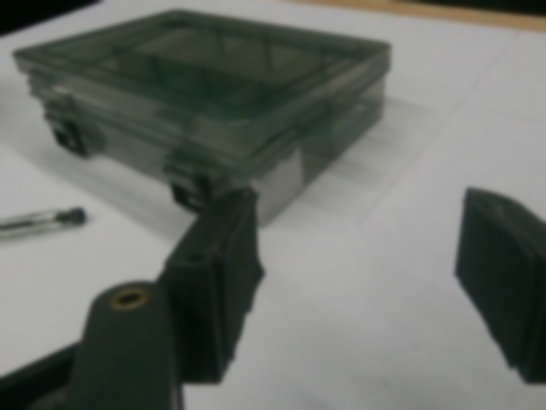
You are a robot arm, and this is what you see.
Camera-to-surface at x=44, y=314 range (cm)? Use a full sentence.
Looking through the camera, the surface at x=44, y=314 is about 19.5 cm away.
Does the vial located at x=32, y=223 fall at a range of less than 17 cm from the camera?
no
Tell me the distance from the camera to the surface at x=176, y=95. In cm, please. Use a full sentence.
The surface at x=176, y=95 is at a depth of 20.2 cm.
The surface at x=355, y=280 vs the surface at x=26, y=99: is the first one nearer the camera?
yes
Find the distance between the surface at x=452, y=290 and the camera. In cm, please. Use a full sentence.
Along the camera's viewing axis, the surface at x=452, y=290 is 16.9 cm out.
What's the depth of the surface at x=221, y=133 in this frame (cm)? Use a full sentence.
In this image, the depth of the surface at x=221, y=133 is roughly 18.5 cm.
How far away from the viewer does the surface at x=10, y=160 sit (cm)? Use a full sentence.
Along the camera's viewing axis, the surface at x=10, y=160 is 30.0 cm out.
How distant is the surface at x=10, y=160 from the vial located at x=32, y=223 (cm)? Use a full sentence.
The direct distance between the vial located at x=32, y=223 and the surface at x=10, y=160 works out to 8.8 cm.
